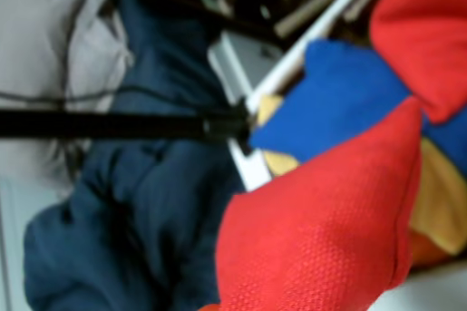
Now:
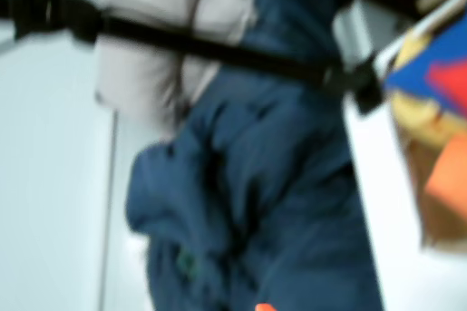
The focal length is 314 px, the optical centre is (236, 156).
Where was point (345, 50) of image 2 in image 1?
[223, 80]
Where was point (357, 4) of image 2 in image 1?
[225, 38]
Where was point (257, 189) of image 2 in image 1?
[170, 236]
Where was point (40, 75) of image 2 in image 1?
out of view
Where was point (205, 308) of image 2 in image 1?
out of view
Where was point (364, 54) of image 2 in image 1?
[243, 82]
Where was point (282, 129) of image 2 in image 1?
[181, 171]
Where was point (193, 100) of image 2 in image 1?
[85, 146]
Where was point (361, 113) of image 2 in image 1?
[244, 154]
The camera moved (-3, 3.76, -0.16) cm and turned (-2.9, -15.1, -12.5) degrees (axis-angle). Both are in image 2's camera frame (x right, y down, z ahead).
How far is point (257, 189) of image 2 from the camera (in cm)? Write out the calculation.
Match in image 1: (170, 236)
Lens distortion: small
Without the rotation = (170, 236) rotated by (2.9, 15.1, 12.5) degrees = (240, 211)
Parallax in y = 211 - 189 = 22 px
Pixels from centre = 211 - 156 = 55 px
Depth = (focal length * move down - pixels from centre * move ahead) / parallax = (314 * 3.76 - 55 * (-0.16)) / 22 = (1180.64 - (-8.8)) / 22 = 1189.44 / 22 = 54.1 cm
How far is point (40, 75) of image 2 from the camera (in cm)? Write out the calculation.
Match in image 1: out of view, so can't triangulate
Depth by eye: about 107.7 cm
